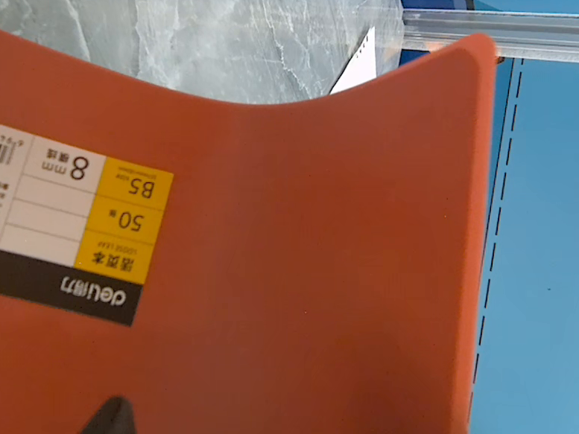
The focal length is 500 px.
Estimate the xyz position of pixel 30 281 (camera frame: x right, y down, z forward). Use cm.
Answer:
(-6.5, 1.5, 12.7)

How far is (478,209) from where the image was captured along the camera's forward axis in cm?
8.4

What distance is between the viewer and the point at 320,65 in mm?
411

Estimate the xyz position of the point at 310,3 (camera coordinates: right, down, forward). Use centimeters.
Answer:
(1.5, -15.5, 36.9)

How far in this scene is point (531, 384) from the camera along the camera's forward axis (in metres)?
0.646

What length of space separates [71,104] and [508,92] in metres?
0.671

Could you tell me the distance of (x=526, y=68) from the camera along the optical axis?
26.58 inches

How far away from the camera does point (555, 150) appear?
0.654 m

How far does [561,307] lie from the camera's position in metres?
0.639

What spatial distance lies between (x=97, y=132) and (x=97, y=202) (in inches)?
0.71

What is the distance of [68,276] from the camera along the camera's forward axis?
0.129m

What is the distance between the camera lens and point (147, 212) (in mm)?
135

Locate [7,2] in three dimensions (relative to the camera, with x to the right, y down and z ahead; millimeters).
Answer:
(-94, -67, 155)

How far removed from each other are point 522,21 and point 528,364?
16.12 inches

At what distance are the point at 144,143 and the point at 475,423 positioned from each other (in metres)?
0.645

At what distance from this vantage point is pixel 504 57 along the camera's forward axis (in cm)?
68.7
